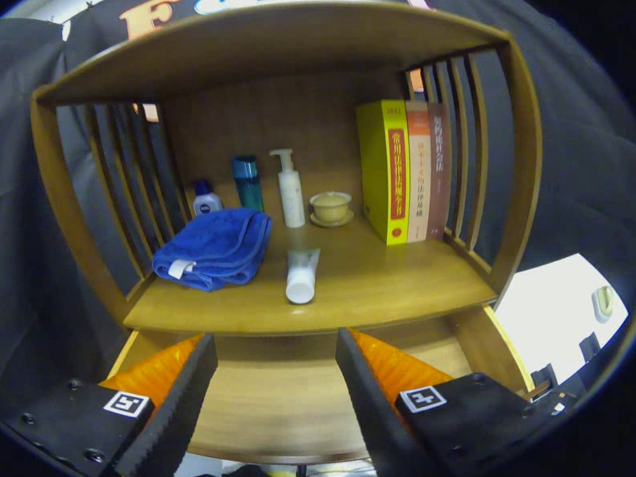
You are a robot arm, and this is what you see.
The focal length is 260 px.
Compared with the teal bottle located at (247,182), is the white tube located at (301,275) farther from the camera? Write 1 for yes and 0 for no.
0
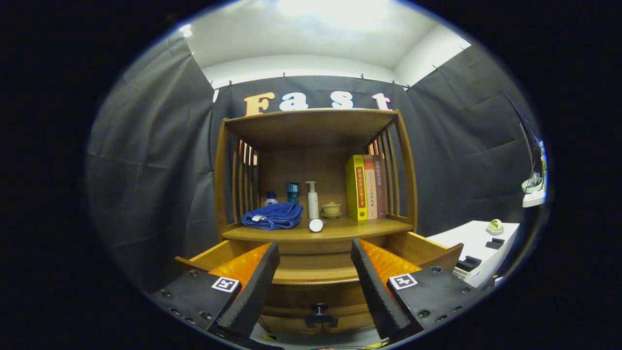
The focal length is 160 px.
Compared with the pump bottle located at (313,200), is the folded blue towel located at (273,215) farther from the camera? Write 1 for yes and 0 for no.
0
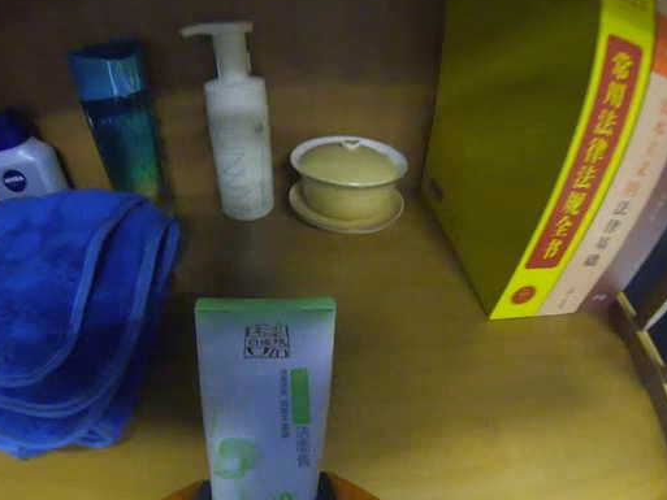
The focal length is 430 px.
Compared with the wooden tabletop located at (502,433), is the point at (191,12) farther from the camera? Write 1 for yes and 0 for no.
1
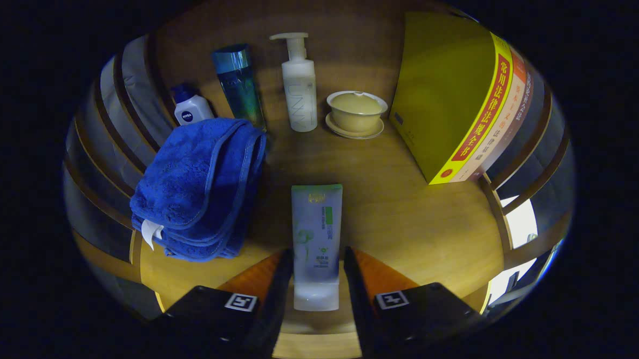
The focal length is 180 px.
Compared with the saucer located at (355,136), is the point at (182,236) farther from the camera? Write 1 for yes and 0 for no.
0
